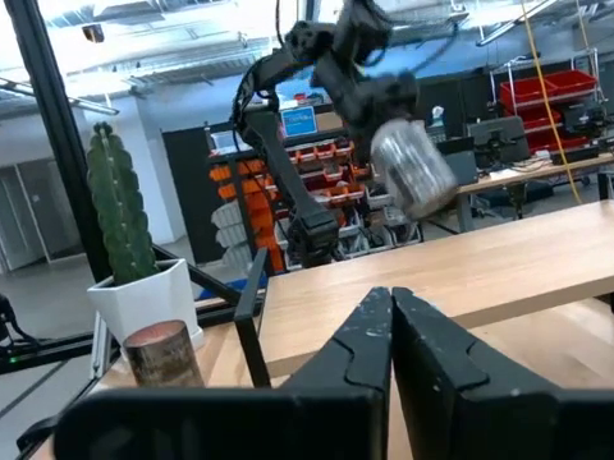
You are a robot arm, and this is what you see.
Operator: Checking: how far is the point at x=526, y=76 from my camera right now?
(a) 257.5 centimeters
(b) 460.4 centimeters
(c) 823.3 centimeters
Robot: b
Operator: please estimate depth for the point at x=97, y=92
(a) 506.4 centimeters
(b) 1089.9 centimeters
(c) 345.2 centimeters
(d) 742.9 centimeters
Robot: a
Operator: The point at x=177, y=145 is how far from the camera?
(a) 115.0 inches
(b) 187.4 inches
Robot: b
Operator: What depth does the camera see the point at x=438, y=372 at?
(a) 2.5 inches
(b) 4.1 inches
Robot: a
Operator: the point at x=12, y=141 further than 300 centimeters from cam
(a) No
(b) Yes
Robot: b
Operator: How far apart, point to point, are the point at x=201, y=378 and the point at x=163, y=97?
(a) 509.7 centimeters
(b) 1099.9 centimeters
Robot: a
